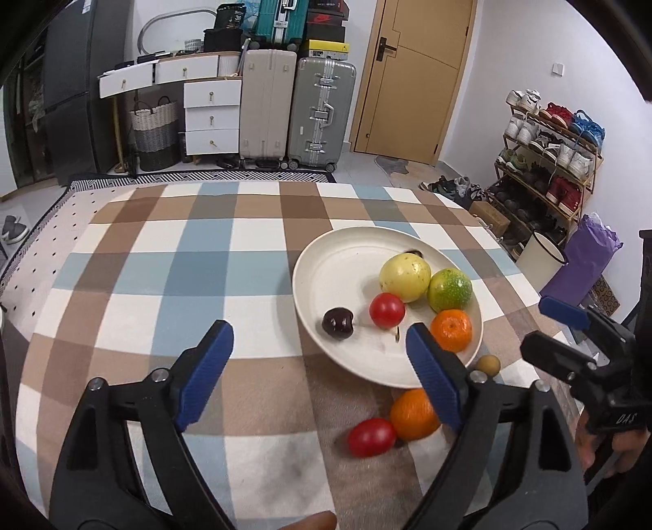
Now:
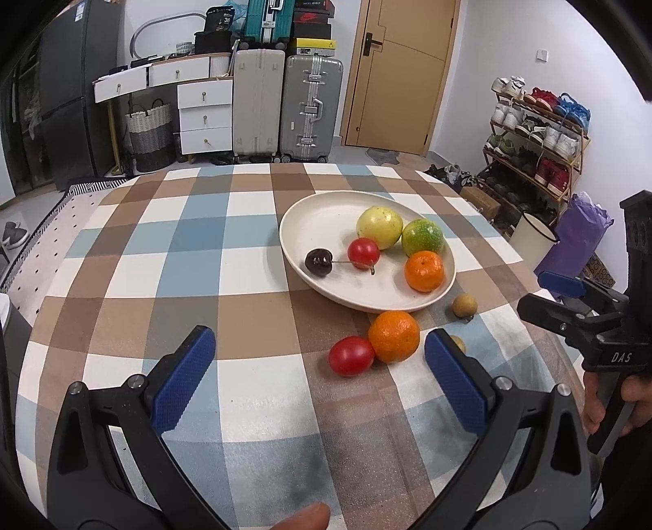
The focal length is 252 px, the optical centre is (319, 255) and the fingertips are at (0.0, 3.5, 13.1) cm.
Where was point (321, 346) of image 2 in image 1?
[338, 422]
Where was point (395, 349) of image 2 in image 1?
[417, 431]
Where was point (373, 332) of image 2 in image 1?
[396, 414]
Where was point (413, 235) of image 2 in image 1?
[442, 290]
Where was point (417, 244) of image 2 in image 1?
[445, 301]
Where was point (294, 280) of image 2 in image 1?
[308, 342]
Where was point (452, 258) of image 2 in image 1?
[479, 313]
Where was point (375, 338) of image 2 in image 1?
[399, 422]
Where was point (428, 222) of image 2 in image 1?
[457, 274]
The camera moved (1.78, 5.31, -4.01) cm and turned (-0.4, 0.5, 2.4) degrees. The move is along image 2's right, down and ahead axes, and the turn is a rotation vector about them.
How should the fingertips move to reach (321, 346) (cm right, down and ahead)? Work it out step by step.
Same point in image 1: (338, 422)
Lens distortion: too large to triangulate
Depth by eye ~ 21.3 cm
Right of the camera ~ 0.2 cm
Down from the camera ~ 8.0 cm
From the fingertips = (right, down, depth) - fingertips = (0.2, 8.0, 21.3) - (0.0, 3.5, 13.1) = (0.2, 4.5, 8.2) cm
Between the fingers? no
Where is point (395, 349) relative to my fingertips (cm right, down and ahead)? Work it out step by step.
Same point in image 1: (417, 431)
Lens distortion: too large to triangulate
Depth by eye ~ 18.5 cm
Right of the camera ~ 6.1 cm
Down from the camera ~ 7.5 cm
From the fingertips = (right, down, depth) - fingertips = (6.1, 7.5, 18.5) - (0.0, 3.5, 13.1) = (6.1, 4.0, 5.4) cm
Between the fingers? no
